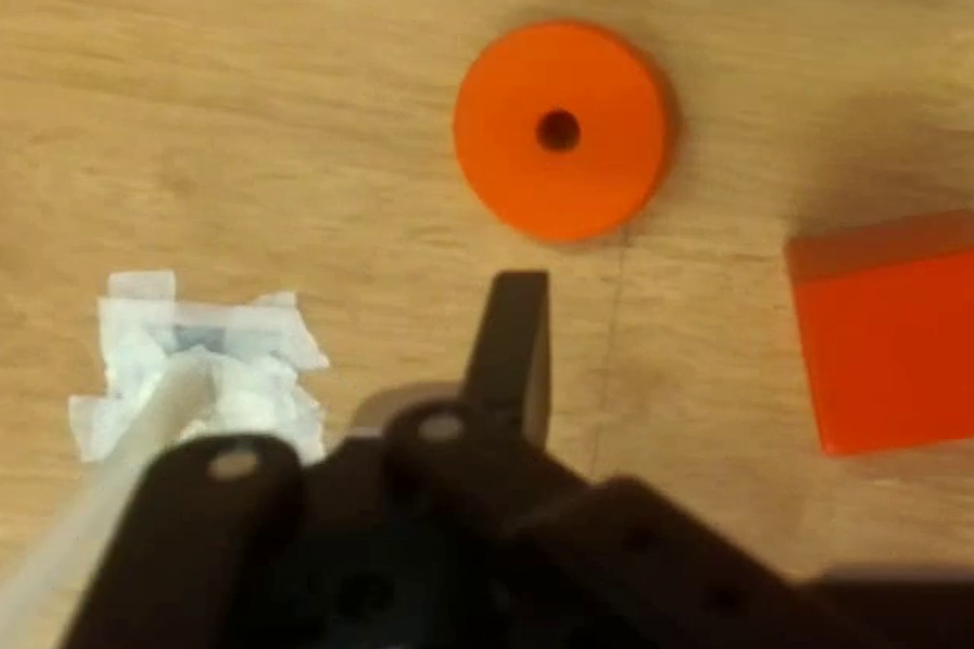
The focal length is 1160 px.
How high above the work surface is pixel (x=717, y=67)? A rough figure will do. 0 inches.
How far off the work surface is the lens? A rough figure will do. 8 inches.
